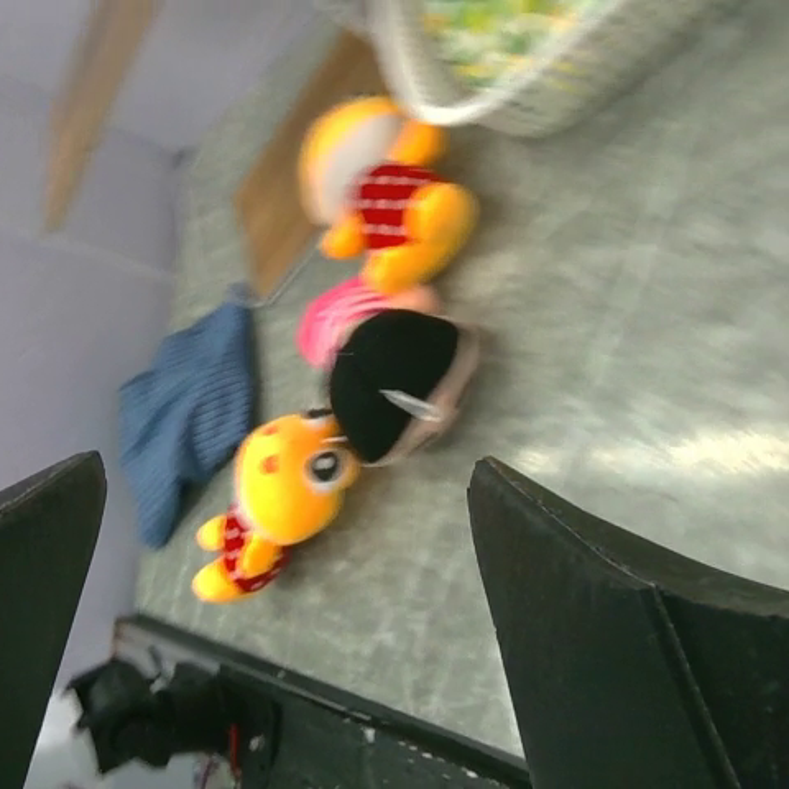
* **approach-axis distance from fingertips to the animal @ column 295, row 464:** 20.6 cm
